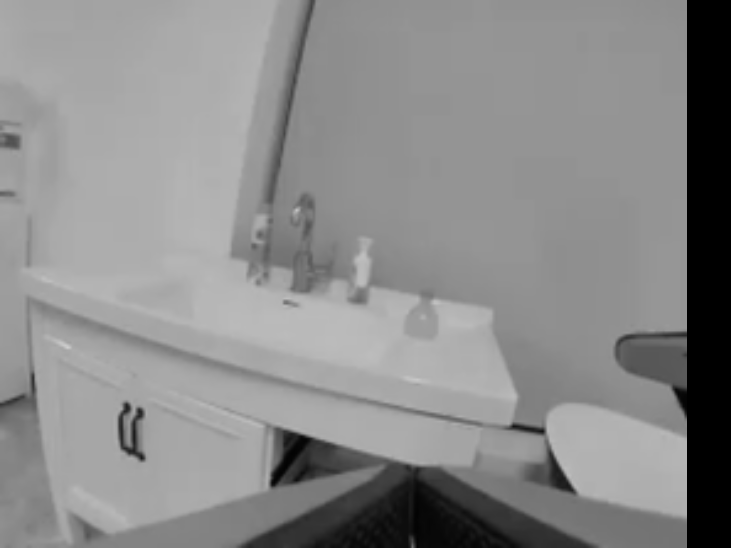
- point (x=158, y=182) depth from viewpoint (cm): 125.3
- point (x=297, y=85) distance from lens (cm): 125.3
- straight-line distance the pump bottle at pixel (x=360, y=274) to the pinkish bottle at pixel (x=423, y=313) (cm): 21.0
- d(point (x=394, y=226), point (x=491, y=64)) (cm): 58.4
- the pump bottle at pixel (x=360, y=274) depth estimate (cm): 99.3
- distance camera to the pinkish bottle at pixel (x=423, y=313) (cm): 85.6
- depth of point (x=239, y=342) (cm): 63.0
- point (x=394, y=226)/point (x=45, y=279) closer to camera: point (x=45, y=279)
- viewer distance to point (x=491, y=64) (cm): 105.8
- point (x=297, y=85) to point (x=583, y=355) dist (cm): 125.3
